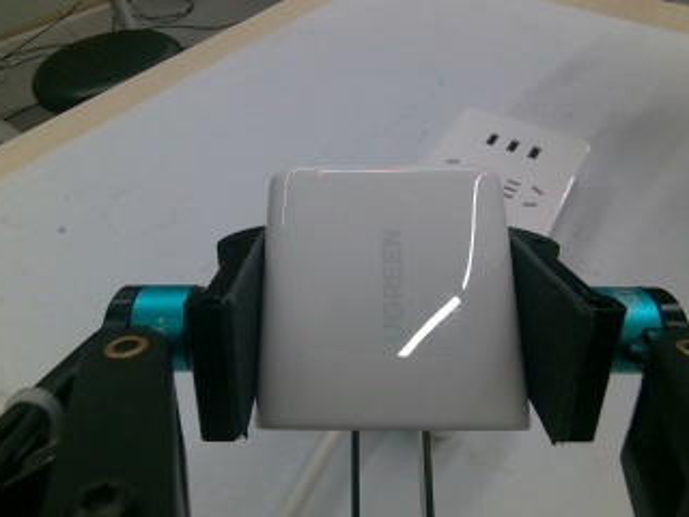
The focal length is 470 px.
Give me the depth of the point at (444,311). In cm, please.

9.1

The point at (37,136) vs the point at (179,201), which is nearer the lens?

point at (179,201)

Next: depth of the point at (479,54) minus depth of the point at (233,227). In cm, please.

13.1

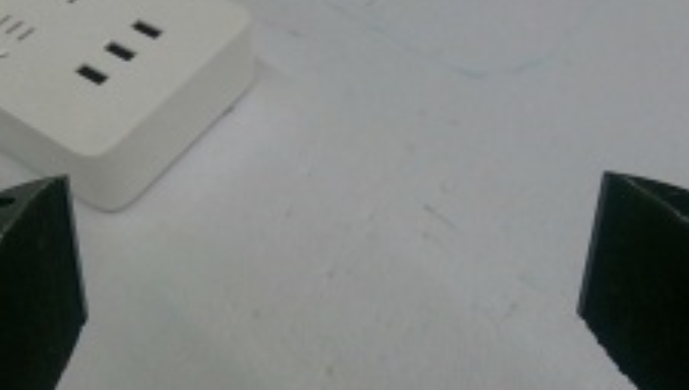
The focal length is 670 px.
Give me the depth of the point at (574,239). In cm, please.

23.0

The point at (333,111) vs the point at (452,263), which is nearer the lens?

point at (452,263)

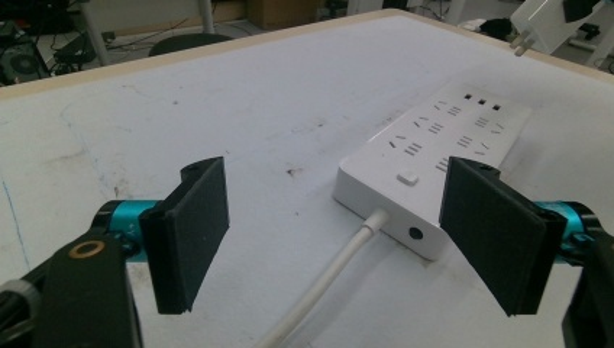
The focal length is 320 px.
Give me the depth of the point at (367,108). In cm, please.

34.1

The point at (110,225) vs the point at (225,264), which is nearer the lens?

point at (110,225)

